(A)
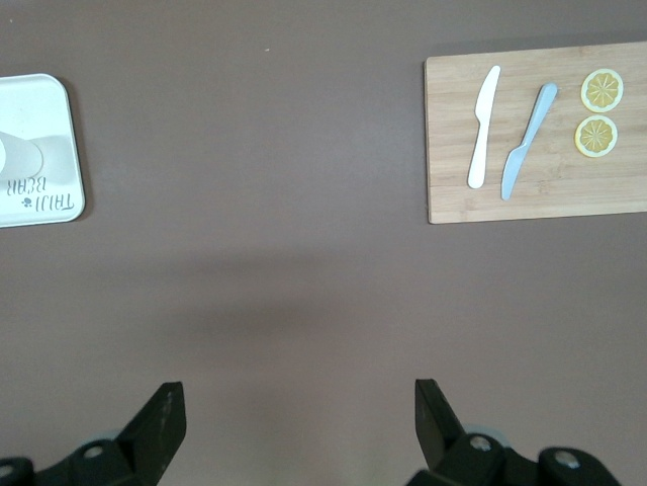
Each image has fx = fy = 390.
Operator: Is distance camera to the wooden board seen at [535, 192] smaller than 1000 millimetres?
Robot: Yes
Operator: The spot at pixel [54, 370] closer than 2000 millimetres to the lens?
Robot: Yes
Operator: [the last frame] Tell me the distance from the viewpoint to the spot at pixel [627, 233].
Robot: Roughly 587 millimetres
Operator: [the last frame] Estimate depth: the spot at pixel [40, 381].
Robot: Roughly 647 millimetres
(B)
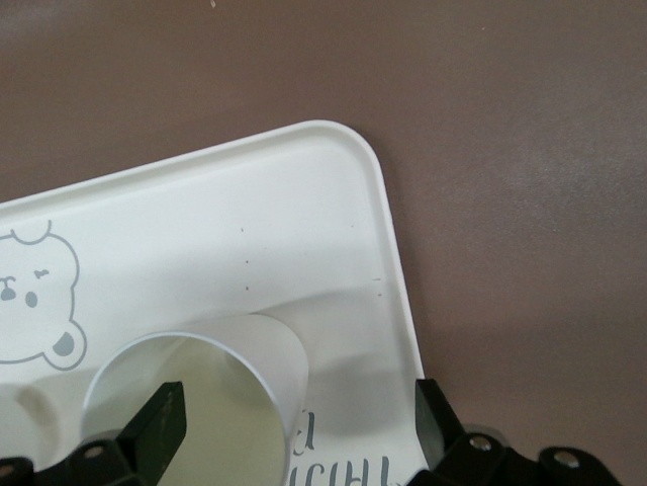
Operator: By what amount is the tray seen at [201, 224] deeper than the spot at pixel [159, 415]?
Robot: Roughly 92 millimetres
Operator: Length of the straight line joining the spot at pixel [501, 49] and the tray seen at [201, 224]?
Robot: Roughly 181 millimetres
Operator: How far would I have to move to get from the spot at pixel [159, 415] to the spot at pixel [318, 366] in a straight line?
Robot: Roughly 97 millimetres
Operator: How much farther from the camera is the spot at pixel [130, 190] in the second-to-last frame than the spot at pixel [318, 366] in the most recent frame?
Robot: 396 millimetres
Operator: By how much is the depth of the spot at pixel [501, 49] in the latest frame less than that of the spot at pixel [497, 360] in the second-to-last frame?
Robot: 424 millimetres
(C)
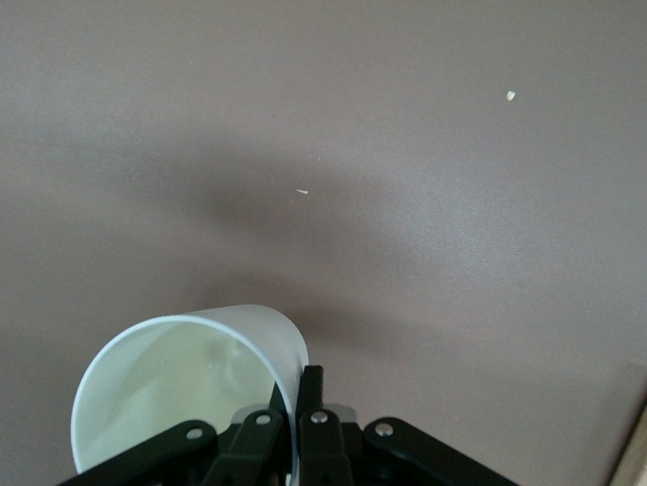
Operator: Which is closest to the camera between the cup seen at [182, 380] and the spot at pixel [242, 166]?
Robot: The cup seen at [182, 380]
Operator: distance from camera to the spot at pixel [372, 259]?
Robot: Roughly 226 millimetres
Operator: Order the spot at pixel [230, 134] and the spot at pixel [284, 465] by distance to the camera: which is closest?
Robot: The spot at pixel [284, 465]
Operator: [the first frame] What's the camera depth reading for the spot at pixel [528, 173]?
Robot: Roughly 572 millimetres
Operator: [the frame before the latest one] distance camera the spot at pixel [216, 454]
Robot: Roughly 180 millimetres
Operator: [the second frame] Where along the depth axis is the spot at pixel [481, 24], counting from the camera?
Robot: Roughly 195 millimetres
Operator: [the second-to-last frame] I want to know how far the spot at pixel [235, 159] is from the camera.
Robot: Roughly 213 millimetres
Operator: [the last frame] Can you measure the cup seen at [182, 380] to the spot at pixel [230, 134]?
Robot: Roughly 135 millimetres
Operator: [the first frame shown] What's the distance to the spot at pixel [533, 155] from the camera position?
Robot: Roughly 569 millimetres
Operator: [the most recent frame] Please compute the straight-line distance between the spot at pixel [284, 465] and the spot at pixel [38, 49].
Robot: Roughly 263 millimetres
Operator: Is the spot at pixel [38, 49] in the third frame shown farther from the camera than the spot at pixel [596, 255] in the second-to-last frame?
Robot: Yes
